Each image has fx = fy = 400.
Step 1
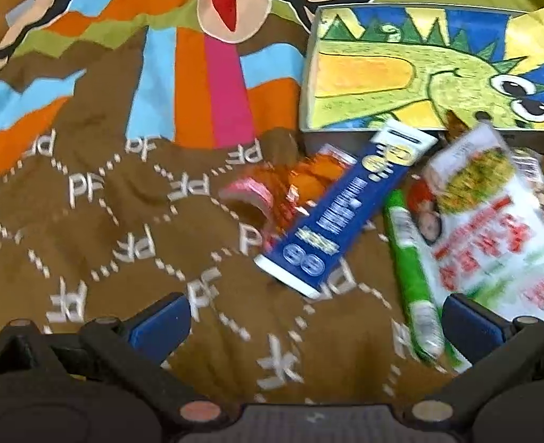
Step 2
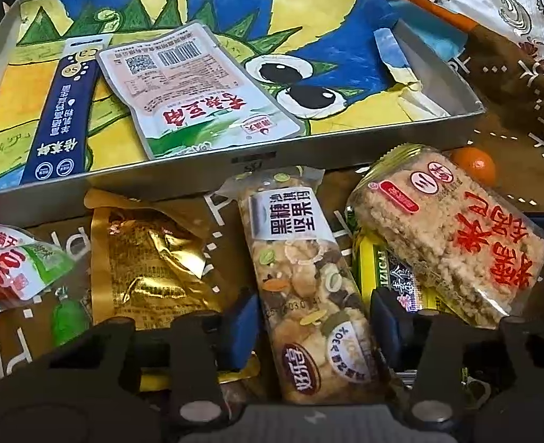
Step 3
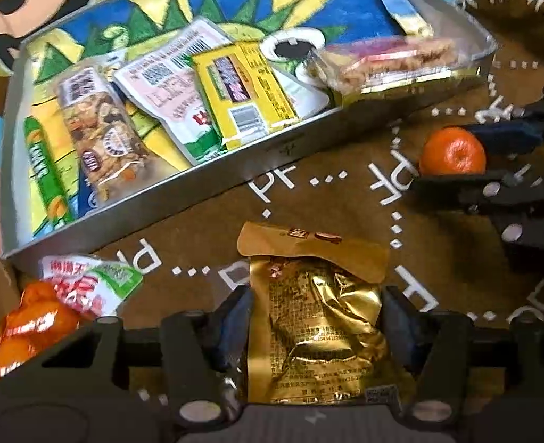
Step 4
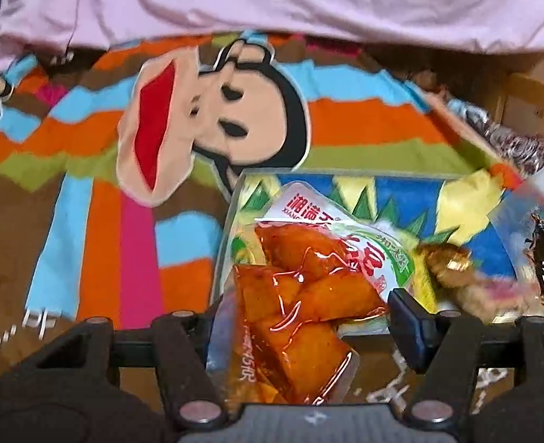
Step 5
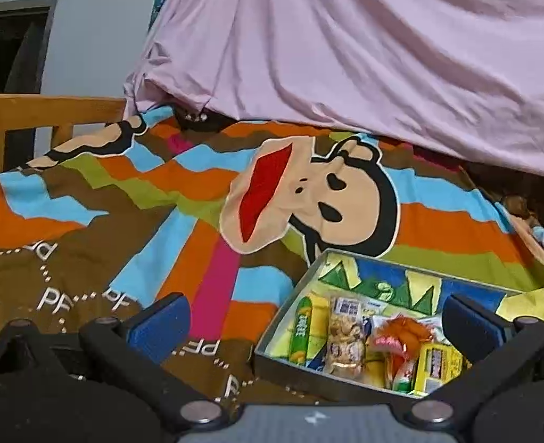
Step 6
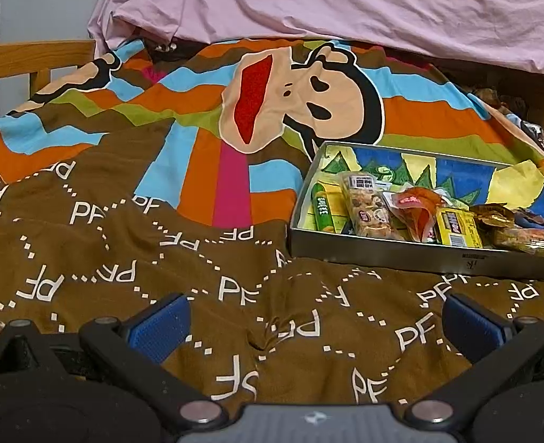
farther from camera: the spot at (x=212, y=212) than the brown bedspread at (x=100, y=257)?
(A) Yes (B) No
A

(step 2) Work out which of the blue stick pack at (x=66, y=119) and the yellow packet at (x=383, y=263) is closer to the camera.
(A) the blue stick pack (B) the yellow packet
B

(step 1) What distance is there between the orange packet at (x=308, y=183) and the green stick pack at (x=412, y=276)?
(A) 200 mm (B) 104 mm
B

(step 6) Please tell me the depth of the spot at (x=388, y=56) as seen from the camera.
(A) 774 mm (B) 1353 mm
A

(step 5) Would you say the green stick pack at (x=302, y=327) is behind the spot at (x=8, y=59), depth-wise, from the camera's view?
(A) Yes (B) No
B

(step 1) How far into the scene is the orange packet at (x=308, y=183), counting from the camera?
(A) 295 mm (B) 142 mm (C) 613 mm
A

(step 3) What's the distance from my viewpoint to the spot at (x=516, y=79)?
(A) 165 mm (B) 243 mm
B

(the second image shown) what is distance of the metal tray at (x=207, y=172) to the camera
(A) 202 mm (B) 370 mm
A

